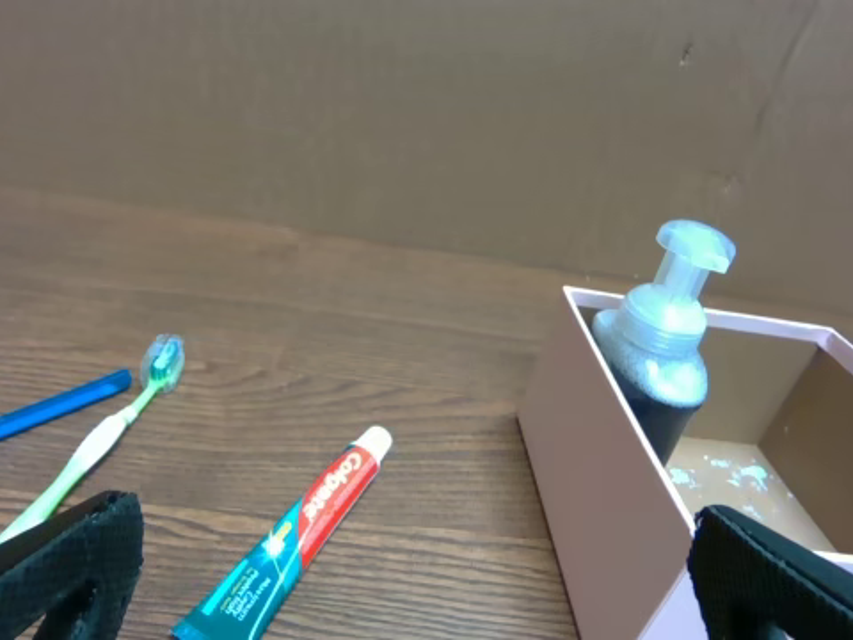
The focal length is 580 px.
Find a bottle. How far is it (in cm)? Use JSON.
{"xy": [647, 331], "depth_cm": 27.8}
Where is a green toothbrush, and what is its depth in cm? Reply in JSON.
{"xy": [160, 367], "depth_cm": 34.8}
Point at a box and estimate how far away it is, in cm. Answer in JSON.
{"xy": [816, 447], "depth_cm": 35.9}
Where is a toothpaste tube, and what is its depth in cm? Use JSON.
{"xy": [237, 612], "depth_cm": 23.7}
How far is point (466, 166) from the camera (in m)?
0.569
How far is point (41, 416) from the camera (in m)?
0.314
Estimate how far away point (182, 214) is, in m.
0.580
